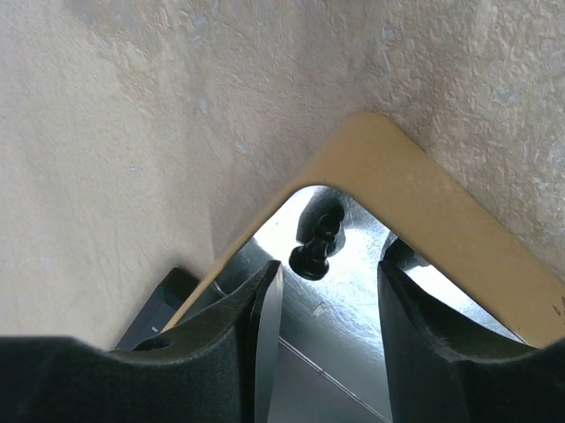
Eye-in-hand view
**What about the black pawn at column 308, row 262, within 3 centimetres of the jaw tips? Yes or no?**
Yes

